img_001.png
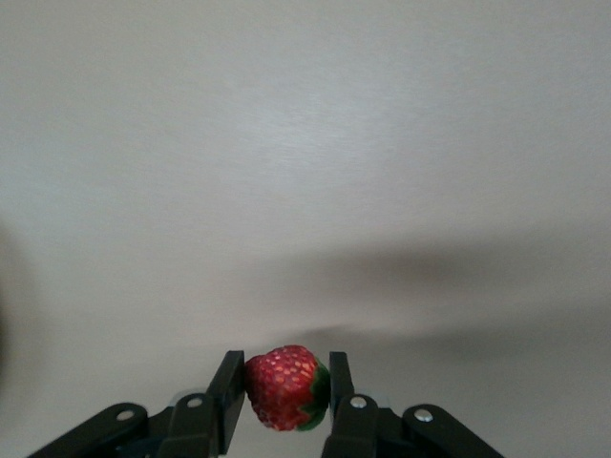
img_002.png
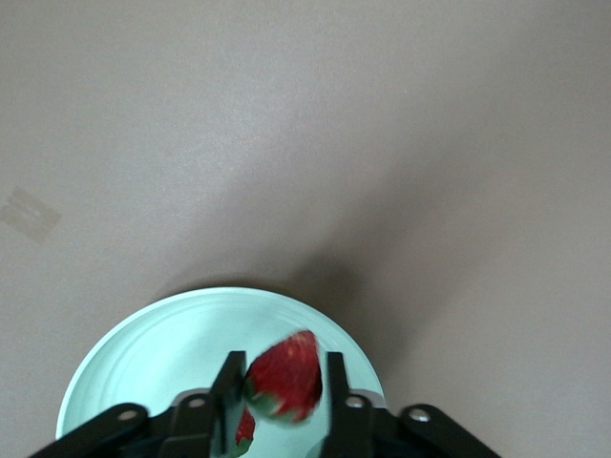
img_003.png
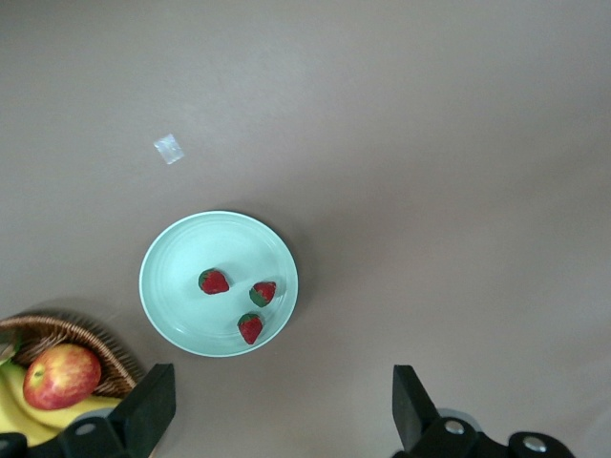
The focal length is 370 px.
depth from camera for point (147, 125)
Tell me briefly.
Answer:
Close to 17.3 inches.
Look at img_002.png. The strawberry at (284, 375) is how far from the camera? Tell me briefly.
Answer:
About 5.4 inches from the camera.
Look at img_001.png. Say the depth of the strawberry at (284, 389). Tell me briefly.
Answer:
It's about 5.3 inches away.
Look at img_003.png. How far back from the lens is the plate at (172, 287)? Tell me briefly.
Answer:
That's 19.0 inches.
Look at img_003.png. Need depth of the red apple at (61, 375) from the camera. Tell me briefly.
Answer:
It's roughly 16.4 inches from the lens.
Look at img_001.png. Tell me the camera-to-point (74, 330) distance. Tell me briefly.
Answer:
Maybe 9.2 inches.
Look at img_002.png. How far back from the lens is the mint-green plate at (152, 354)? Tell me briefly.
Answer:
The camera is 9.1 inches from the mint-green plate at (152, 354).
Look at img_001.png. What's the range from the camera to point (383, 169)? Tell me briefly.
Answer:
7.7 inches, roughly.
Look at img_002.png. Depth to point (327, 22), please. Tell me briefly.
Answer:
8.7 inches or so.
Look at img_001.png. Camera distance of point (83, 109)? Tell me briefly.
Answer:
It's roughly 8.6 inches from the lens.
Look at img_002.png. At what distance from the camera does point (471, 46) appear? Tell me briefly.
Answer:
It's about 9.1 inches away.
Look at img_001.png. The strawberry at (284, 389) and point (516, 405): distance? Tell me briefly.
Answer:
About 5.6 inches, straight-line.
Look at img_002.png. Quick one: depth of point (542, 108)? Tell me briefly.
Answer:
Estimated at 9.5 inches.
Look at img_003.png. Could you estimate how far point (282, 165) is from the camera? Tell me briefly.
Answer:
Approximately 18.6 inches.
